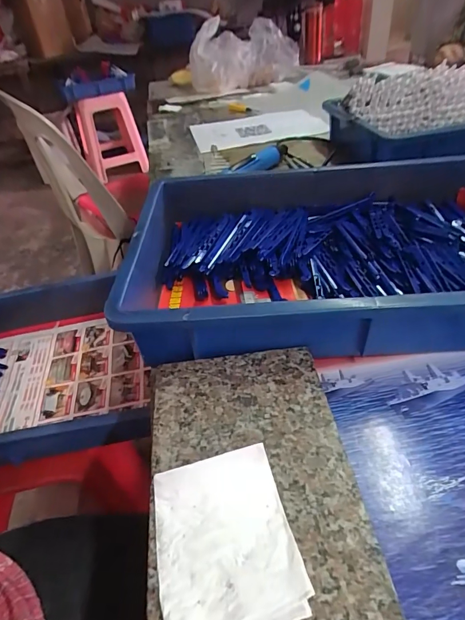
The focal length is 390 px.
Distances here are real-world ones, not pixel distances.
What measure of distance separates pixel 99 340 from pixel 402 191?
1.671 ft

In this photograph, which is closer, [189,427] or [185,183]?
[189,427]

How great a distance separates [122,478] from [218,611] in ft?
1.398

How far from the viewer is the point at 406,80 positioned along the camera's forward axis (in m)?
0.673

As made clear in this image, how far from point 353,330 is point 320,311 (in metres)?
0.041

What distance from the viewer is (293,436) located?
0.276 metres

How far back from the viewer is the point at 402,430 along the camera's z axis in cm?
30.0

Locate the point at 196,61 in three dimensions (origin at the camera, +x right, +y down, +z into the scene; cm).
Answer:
(-12.1, -83.9, 130.6)

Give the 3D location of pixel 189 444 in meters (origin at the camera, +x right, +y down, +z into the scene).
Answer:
(-0.031, 0.096, 0.277)

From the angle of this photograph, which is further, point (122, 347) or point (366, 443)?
point (122, 347)

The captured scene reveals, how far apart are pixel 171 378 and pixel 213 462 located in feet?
0.298

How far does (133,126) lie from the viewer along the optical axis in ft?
7.821

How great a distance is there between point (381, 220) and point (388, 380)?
24.3 cm

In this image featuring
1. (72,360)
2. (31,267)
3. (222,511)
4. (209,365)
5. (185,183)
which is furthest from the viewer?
(31,267)

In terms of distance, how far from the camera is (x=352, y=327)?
31.7cm

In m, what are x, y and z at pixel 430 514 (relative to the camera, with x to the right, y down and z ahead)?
(0.129, 0.133, 0.252)

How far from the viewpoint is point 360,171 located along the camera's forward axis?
51.4 centimetres

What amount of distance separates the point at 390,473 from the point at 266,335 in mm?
136

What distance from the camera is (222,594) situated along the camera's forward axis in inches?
8.11

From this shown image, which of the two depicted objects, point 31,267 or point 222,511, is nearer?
point 222,511

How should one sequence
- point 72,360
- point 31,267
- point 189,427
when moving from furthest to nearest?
point 31,267 → point 72,360 → point 189,427

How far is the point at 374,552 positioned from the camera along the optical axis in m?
0.217

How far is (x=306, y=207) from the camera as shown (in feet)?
1.734
